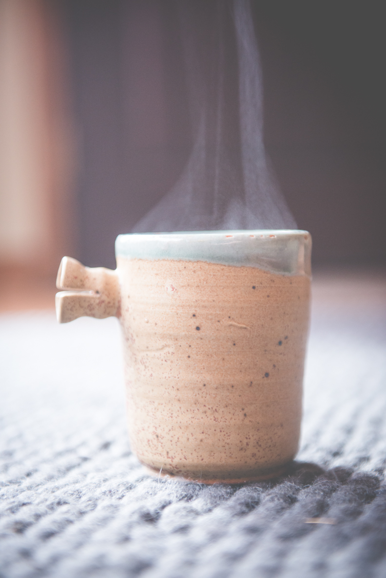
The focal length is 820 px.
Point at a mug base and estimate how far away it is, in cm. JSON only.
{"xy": [219, 479], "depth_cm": 35.3}
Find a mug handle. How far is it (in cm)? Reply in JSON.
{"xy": [86, 292], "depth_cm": 36.4}
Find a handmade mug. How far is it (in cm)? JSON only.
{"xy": [205, 346], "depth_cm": 34.4}
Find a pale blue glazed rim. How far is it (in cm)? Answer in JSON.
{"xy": [224, 248], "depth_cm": 34.1}
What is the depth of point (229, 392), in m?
0.346
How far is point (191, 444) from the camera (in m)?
0.350
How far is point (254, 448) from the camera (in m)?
0.351
